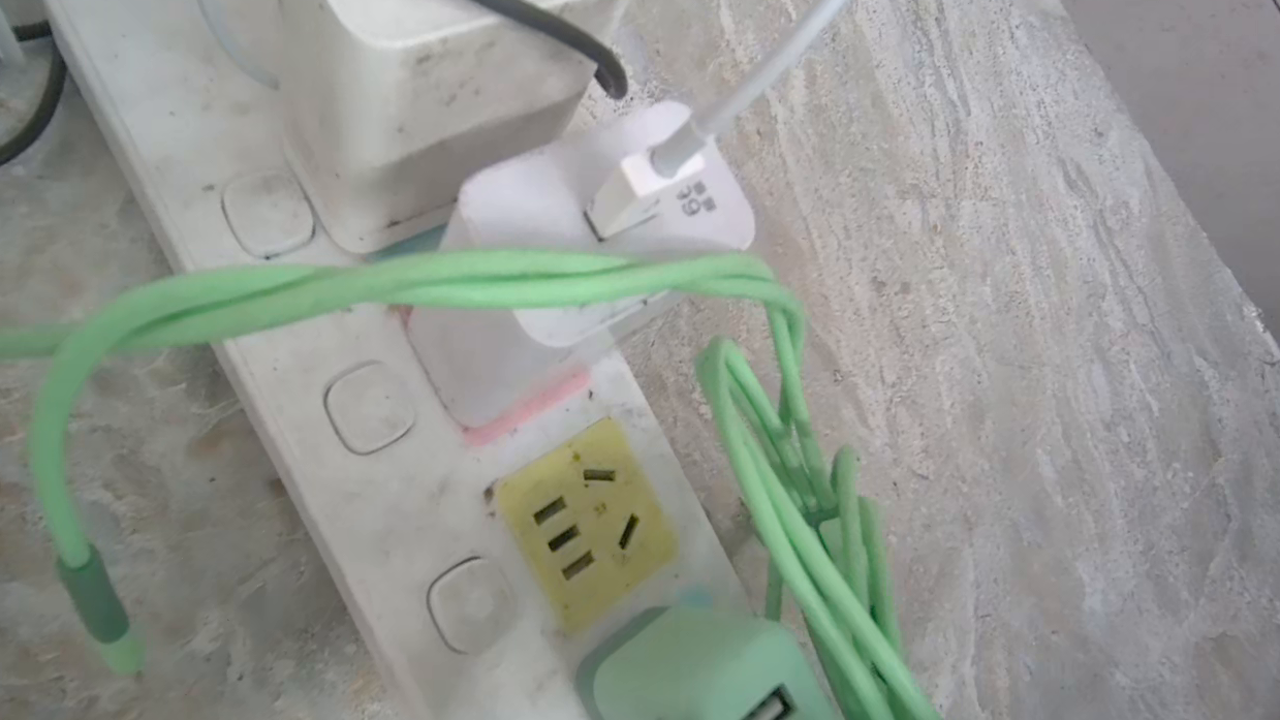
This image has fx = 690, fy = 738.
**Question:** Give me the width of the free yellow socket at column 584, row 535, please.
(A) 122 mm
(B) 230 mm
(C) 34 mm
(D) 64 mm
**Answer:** C

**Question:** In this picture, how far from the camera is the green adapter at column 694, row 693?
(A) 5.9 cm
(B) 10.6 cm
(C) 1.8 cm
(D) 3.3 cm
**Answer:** B

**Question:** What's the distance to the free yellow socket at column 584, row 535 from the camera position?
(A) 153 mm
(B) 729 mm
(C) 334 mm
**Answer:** A

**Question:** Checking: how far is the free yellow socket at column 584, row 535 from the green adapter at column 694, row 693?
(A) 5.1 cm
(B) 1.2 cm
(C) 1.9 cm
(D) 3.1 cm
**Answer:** A

